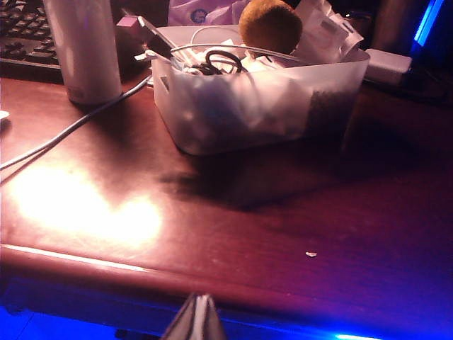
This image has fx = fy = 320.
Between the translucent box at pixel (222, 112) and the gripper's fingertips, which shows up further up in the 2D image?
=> the translucent box at pixel (222, 112)
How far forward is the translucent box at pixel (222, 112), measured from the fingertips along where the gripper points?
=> ~22.7 centimeters
